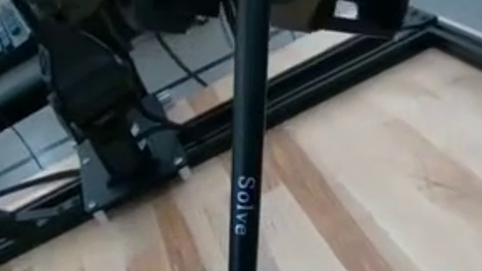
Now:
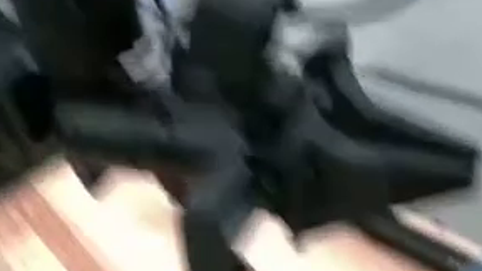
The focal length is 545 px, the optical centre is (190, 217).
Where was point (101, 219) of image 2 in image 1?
[371, 177]
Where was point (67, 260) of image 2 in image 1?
[325, 224]
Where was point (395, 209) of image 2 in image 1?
moved
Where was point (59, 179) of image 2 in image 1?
[316, 121]
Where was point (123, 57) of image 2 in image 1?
out of view
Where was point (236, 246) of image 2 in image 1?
moved
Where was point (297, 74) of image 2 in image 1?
out of view
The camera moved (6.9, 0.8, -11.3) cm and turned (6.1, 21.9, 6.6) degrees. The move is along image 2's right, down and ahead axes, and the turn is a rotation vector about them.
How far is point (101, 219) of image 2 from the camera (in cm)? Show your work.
In image 1: (371, 177)
Lens distortion: small
Without the rotation = (371, 177) rotated by (-6.1, -21.9, -6.6) degrees = (154, 228)
Shift in x = 154 − 101 = 53 px
Pixels from centre = 154 − 190 = -36 px
Depth = (focal length × move right − pixels from centre × move ahead) / shift = (545 × 6.9 − (-36) × (-11.3)) / 53 = (3760.5 − 406.8) / 53 = 3353.7 / 53 = 63.3 cm
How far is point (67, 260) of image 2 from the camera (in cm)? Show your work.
In image 1: (325, 224)
Lens distortion: small
Without the rotation = (325, 224) rotated by (-6.1, -21.9, -6.6) degrees = (117, 279)
Shift in x = 117 − 67 = 50 px
Pixels from centre = 117 − 190 = -73 px
Depth = (focal length × move right − pixels from centre × move ahead) / shift = (545 × 6.9 − (-73) × (-11.3)) / 50 = (3760.5 − 824.9) / 50 = 2935.6 / 50 = 58.7 cm
